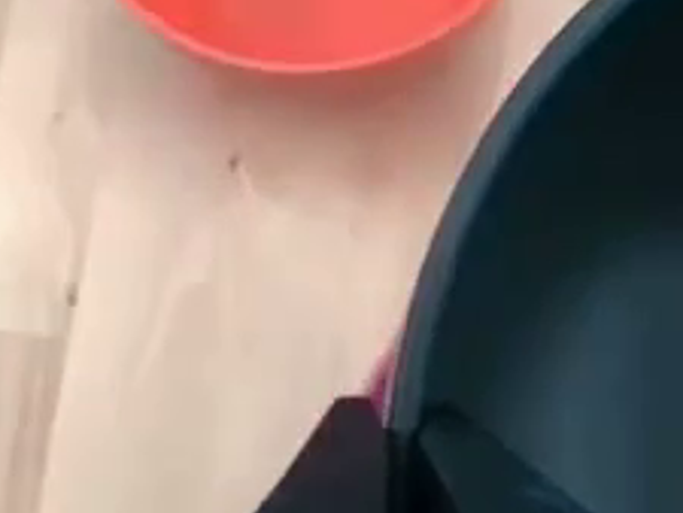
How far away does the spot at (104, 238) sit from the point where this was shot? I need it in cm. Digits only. 35.1
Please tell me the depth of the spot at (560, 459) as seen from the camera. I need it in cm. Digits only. 14.0
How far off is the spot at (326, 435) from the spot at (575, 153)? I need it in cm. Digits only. 5.8
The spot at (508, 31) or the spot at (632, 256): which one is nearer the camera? spot at (632, 256)
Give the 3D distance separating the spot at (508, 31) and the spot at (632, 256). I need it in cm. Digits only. 23.2
